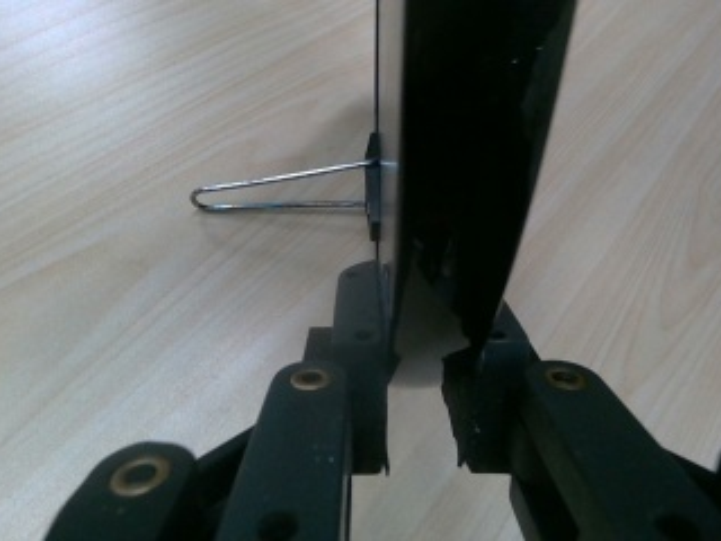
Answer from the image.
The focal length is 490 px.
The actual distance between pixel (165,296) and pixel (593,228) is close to 19.1 centimetres.
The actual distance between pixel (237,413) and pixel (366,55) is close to 19.3 centimetres.
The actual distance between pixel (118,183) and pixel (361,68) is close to 13.3 centimetres.
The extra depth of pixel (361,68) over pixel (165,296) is 7.6 centimetres.
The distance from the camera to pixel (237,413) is 16.2 centimetres.
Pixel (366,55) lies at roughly 25.8 centimetres from the camera.
